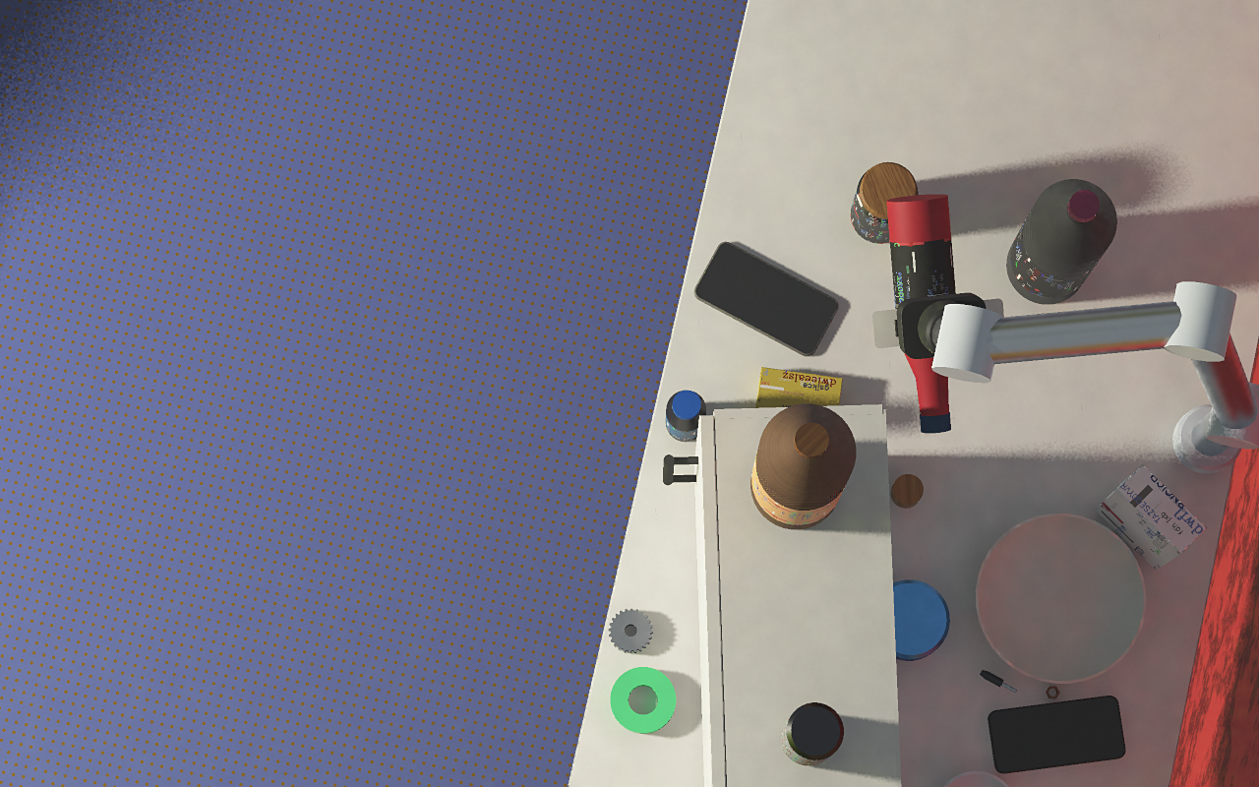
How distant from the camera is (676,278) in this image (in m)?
4.438

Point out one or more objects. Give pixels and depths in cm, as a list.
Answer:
- bowl [1060,598]: 346.7 cm
- box [1150,517]: 331.3 cm

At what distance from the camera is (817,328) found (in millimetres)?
3511

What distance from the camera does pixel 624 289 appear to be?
4.436m

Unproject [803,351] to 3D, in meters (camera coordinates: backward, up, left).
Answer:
(-3.507, 0.046, -0.189)

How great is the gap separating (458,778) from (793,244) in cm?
112.7

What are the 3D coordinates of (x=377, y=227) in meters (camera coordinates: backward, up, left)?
(-4.451, 0.229, 0.349)

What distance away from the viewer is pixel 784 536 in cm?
312.2

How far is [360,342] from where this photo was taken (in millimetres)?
4426

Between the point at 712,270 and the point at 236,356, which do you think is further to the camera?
the point at 236,356

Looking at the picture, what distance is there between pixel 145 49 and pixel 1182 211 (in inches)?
63.95

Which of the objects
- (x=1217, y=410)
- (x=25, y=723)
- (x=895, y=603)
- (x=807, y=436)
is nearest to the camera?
(x=807, y=436)

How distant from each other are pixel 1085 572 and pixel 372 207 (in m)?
1.375

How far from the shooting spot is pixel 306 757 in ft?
14.232

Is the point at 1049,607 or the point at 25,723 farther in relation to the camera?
the point at 25,723

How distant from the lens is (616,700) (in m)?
3.438

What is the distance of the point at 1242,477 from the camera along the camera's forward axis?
4225mm

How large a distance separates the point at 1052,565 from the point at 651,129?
47.93 inches
